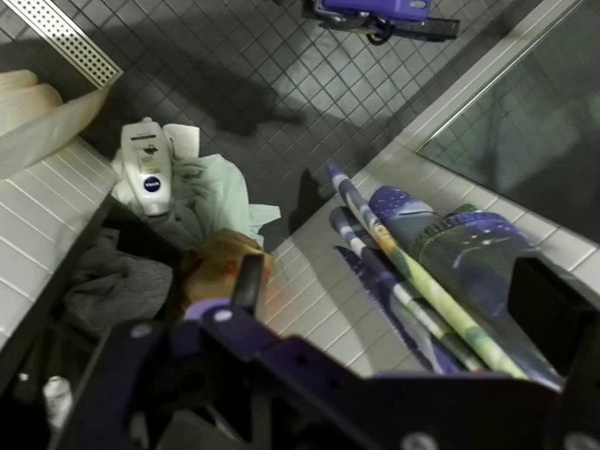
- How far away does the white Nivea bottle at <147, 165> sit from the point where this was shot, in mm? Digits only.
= 1107
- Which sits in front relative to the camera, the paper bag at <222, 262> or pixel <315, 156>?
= paper bag at <222, 262>
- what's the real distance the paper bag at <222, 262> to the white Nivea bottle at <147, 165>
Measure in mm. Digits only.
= 312
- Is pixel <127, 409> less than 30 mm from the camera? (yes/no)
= no
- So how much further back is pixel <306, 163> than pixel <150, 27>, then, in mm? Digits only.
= 188
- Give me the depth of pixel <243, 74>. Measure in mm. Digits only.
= 1145
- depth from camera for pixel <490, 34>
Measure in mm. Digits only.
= 1235
